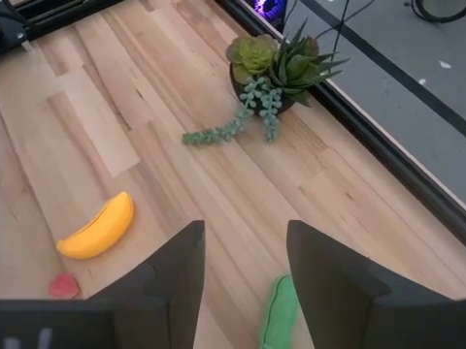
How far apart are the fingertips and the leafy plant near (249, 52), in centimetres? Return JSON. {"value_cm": 32.2}
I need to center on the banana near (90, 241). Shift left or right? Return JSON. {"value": "left"}
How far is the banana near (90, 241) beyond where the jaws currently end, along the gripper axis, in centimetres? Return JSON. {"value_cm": 19.3}
